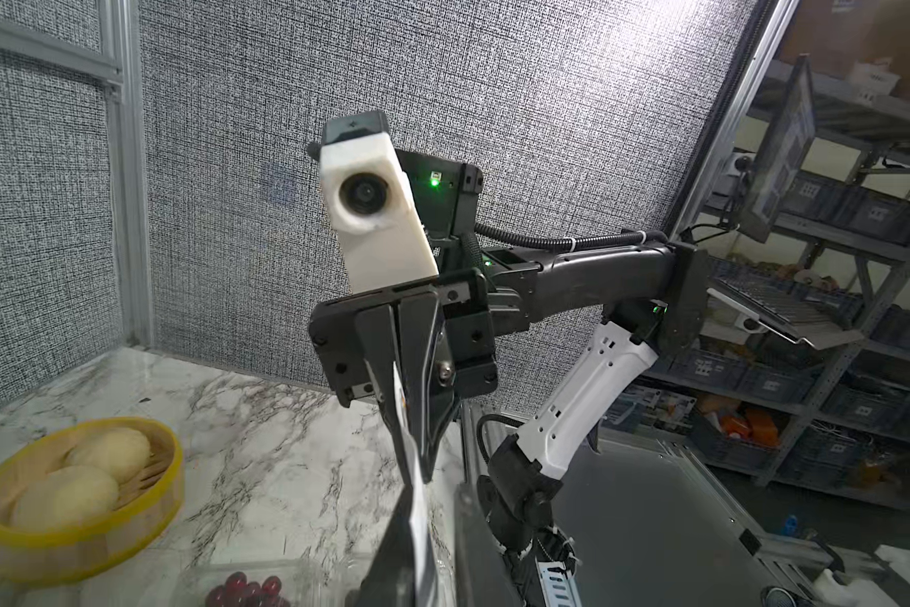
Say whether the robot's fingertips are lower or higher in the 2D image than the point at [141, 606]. higher
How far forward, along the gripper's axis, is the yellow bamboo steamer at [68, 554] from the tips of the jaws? 12.7 centimeters
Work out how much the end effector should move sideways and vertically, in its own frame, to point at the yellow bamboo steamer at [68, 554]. 34.3 centimeters to the left / 25.4 centimeters down
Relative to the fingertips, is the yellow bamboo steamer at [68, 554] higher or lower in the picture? lower
